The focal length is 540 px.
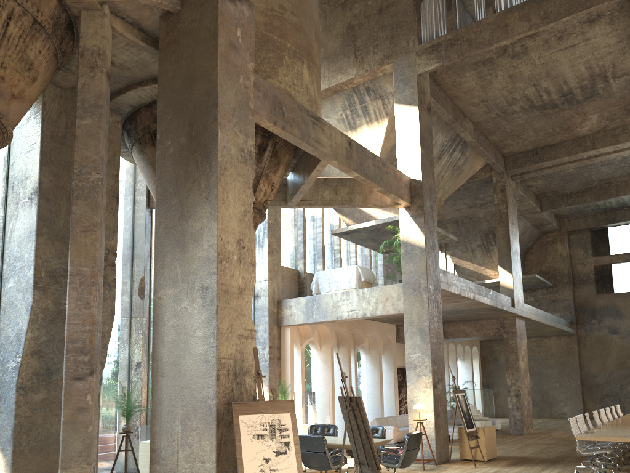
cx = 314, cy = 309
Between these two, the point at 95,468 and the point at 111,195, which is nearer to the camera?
the point at 95,468

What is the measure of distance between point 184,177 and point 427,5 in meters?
9.67

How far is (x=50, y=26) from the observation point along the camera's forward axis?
6.53 meters

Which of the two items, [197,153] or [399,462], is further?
[399,462]

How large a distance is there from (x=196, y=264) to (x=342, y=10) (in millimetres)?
10959

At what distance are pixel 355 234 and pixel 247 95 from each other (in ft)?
32.2

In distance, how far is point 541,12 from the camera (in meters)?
11.0

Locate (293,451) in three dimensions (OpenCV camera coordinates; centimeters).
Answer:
(-22, 146, 559)

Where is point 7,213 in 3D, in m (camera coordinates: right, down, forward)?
(-4.81, -1.51, 8.47)

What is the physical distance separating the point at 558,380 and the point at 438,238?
12.7 m

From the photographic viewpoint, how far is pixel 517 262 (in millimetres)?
18584

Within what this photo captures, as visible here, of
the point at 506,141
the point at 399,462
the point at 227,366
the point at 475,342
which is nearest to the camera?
the point at 227,366

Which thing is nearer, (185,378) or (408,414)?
(185,378)

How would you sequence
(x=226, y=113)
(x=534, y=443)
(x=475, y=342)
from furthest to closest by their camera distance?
(x=475, y=342)
(x=534, y=443)
(x=226, y=113)

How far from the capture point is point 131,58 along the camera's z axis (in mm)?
7856

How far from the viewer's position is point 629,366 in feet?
78.6

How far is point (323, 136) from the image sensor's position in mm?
9523

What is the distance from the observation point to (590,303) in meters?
25.1

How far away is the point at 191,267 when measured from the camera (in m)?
6.12

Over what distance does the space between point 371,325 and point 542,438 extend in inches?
248

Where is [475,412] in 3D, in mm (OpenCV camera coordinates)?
(13081, 8387, 43960)

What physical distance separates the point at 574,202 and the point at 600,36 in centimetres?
1096

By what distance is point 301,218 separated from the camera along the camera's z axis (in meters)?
16.0
